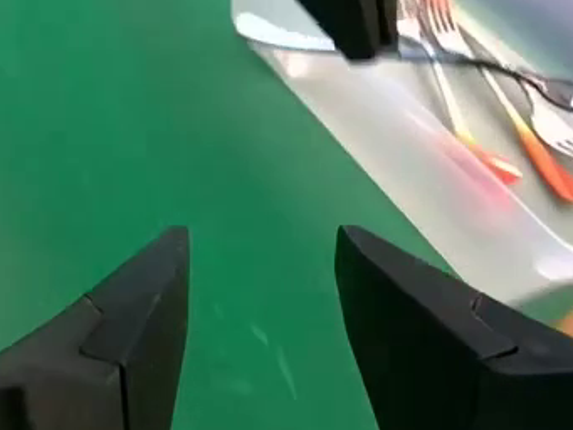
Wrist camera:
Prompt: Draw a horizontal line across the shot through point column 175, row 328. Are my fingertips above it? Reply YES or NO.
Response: YES

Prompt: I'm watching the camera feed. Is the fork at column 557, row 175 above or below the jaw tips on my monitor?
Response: above

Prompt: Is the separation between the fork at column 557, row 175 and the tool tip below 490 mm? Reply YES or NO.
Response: YES

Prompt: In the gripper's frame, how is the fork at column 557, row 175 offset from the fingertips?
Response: 176 mm right, 58 mm down and 188 mm forward

